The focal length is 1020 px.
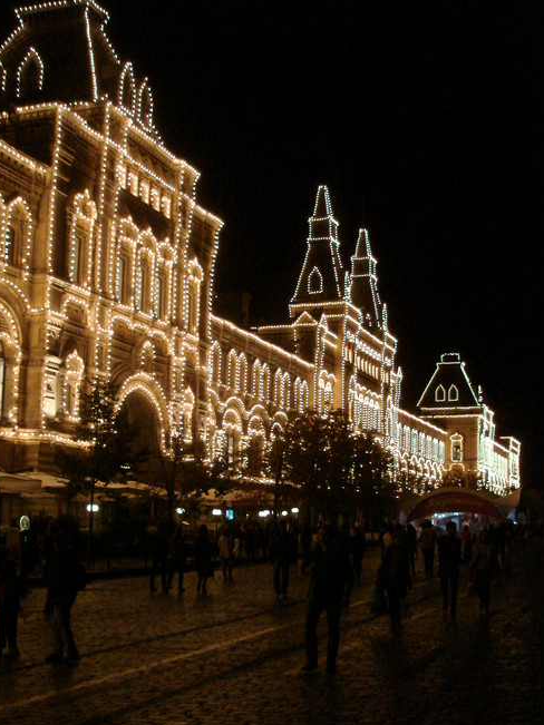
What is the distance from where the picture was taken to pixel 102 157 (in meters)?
41.8

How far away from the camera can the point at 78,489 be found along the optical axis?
1306 inches

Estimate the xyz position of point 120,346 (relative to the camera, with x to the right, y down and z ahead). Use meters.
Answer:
(-6.29, -0.65, 42.78)

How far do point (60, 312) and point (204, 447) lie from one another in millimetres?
10776

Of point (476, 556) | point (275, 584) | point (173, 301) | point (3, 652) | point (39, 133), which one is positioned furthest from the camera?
point (173, 301)

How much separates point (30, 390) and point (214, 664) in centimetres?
2573

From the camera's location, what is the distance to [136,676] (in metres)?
11.5

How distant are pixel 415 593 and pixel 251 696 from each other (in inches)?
574

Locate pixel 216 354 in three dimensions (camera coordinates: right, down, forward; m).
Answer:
(-3.01, -0.42, 55.99)

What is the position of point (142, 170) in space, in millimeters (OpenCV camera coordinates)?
(-5705, -8420, 45337)

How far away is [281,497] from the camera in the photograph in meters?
49.6

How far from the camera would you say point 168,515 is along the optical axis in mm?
35982

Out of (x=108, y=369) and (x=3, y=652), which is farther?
(x=108, y=369)

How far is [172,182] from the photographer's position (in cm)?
4832

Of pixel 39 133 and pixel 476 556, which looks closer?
pixel 476 556

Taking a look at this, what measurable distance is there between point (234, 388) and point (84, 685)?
4699 centimetres

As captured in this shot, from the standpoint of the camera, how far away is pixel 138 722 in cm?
904

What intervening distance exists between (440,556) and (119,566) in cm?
1520

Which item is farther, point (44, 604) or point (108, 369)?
point (108, 369)

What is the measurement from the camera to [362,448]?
191ft

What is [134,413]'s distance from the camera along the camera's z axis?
146 ft

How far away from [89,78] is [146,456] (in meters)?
16.1

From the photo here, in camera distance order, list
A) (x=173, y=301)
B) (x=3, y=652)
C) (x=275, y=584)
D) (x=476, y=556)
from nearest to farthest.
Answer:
(x=3, y=652), (x=476, y=556), (x=275, y=584), (x=173, y=301)
